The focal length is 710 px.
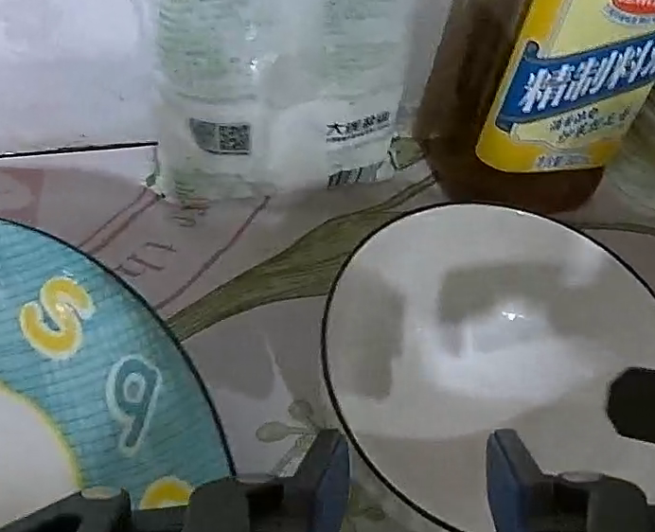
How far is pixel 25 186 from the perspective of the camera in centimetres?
28.7

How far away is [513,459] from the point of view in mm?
117

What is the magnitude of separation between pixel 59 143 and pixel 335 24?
5.65 inches

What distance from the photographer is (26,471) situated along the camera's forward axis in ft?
0.63

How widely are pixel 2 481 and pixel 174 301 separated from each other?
97 mm

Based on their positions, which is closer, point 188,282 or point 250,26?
point 250,26

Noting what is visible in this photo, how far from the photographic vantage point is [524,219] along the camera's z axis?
235mm

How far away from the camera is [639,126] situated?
0.32 metres

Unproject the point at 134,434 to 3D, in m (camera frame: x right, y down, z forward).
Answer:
(-0.056, 0.048, 0.195)

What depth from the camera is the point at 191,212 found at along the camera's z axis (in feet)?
0.95

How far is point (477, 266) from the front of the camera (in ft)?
0.77

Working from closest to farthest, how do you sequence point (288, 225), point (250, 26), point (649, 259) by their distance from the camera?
point (250, 26)
point (288, 225)
point (649, 259)

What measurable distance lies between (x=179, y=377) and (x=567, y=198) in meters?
0.20

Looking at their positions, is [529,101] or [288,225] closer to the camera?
[529,101]

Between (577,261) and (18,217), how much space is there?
21.9cm

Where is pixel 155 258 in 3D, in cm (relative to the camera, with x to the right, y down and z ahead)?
(-6.7, -0.3, 27.2)

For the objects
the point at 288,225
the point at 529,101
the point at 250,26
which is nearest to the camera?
the point at 250,26

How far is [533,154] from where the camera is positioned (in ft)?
0.93

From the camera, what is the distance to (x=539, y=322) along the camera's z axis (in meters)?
0.24

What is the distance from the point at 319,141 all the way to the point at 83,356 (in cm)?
12.1

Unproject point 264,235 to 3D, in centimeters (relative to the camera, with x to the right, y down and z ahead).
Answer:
(-2.5, -1.2, 28.5)

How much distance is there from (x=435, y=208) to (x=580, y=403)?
0.08 m
